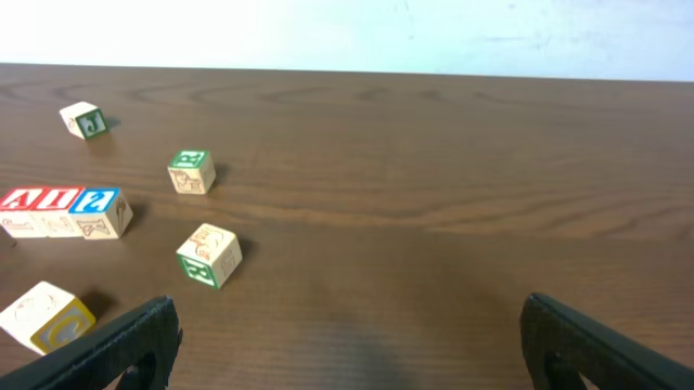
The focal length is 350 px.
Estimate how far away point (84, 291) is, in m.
0.249
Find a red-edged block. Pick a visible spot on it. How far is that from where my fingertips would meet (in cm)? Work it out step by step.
Where the fingertips would meet: at (342, 322), depth ≈ 9.5 cm
Red-edged block: at (20, 200), depth ≈ 27.8 cm
Ahead = object depth - fingertip depth = 27.8 - 9.5 = 18.3 cm
Right of the fingertips ≈ -25.8 cm
Down from the fingertips ≈ -2.9 cm
Distance = sqrt(ahead^2 + right^2 + down^2) = sqrt(18.3^2 + (-25.8)^2 + (-2.9)^2) = 31.8 cm
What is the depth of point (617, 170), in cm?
36.7
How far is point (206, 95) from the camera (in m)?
0.494
